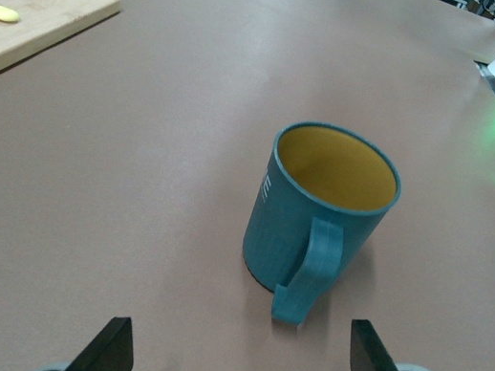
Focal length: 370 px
**How far forward of the tool tip is the cup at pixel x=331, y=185, along the tool axis? Tell me briefly.**
Close to 11.2 centimetres.

**State the lateral offset of the cup with respect to the gripper tips. Tell me briefly.**
Around 5.7 centimetres to the right.

**camera view, up or down, to get the fingers pointed at the cup
Tell me briefly.**
Should be up.

